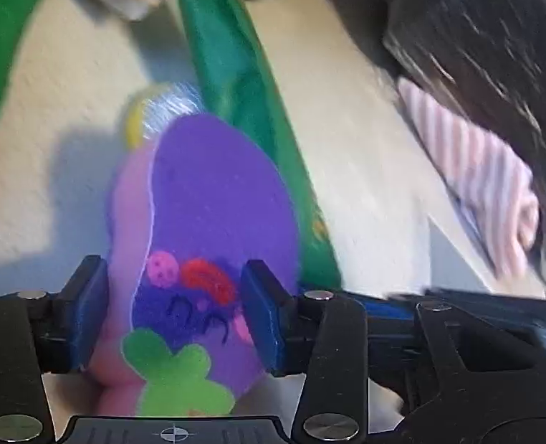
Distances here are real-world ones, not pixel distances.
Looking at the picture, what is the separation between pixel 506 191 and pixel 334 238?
268 millimetres

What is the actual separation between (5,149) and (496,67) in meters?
0.48

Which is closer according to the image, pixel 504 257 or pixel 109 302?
pixel 109 302

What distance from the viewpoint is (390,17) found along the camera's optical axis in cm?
52.4

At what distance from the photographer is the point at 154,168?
0.14 metres

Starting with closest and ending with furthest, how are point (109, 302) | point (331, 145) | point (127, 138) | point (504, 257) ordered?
point (109, 302)
point (127, 138)
point (331, 145)
point (504, 257)

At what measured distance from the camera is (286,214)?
17.9 cm

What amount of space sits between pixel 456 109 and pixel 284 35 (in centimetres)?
21.9

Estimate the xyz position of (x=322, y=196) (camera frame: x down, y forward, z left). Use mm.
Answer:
(-15, 320, -30)

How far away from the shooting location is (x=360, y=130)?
0.42m

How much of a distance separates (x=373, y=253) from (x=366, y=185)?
6.3cm

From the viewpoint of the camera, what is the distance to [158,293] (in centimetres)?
13.4

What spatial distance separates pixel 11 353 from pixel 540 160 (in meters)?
0.59

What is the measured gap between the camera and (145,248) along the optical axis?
0.443 ft

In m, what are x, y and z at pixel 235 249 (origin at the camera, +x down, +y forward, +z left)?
(0.008, 0.155, 0.011)

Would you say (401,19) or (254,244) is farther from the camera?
(401,19)

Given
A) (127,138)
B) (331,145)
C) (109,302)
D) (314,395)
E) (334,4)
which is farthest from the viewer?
(334,4)

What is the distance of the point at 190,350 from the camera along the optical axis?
13.6 cm

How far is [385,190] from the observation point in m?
0.40

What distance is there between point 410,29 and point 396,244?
25.6 centimetres

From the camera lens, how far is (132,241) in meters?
0.14

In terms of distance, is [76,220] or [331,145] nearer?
[76,220]

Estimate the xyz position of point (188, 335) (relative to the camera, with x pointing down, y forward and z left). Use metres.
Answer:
(0.030, 0.137, 0.021)
